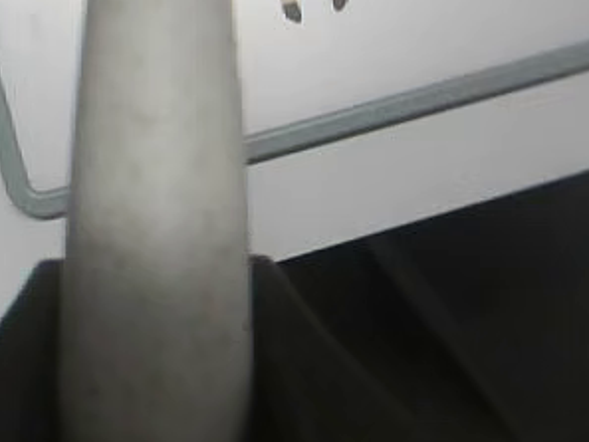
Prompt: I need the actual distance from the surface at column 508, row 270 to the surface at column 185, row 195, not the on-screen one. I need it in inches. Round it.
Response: 10in

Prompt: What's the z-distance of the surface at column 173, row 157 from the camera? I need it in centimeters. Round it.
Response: 9cm

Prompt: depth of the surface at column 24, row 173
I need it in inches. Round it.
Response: 12in

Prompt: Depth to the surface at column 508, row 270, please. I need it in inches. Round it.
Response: 13in

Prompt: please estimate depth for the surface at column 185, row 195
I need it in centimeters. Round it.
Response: 9cm

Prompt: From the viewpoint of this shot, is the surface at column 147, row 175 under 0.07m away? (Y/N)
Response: N

